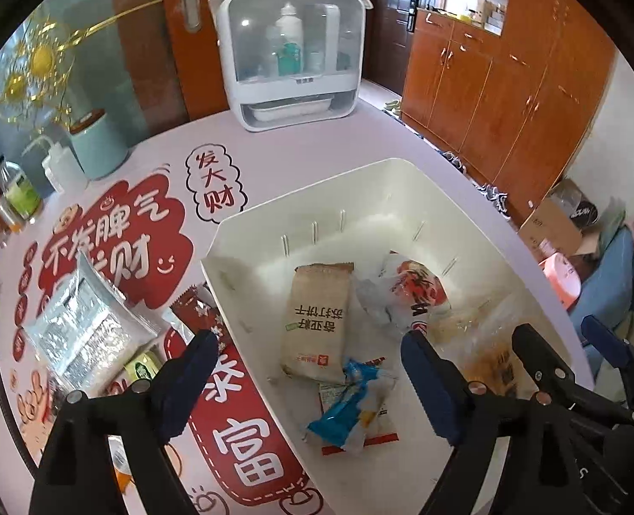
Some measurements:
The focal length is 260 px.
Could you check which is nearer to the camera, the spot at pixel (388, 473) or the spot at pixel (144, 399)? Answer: the spot at pixel (144, 399)
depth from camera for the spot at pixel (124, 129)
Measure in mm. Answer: ~450 mm
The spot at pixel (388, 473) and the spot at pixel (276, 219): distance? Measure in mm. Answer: ~265 mm
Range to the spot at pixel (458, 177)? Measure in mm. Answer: ~405 mm
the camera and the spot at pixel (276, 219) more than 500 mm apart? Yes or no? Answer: no
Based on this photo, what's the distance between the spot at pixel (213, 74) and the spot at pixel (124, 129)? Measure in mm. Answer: ~257 mm
